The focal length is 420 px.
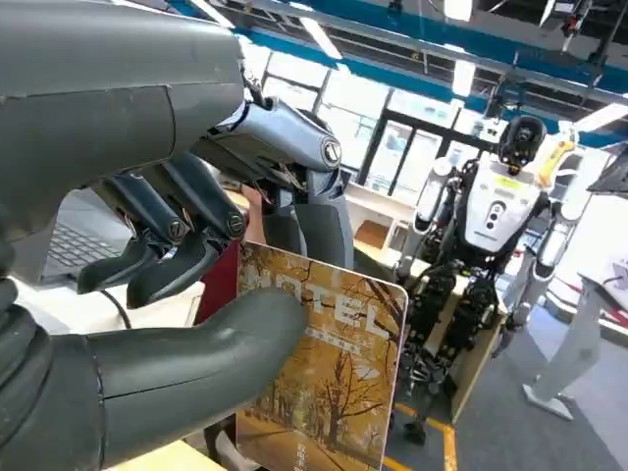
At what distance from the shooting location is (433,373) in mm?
1822

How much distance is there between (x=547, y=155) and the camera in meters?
1.489

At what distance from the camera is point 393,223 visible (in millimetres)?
2276

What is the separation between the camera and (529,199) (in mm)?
1472

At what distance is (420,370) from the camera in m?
1.856

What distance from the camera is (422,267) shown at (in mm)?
1733

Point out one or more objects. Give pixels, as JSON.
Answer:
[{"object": "autumn-printed hotel card", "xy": [323, 373]}]
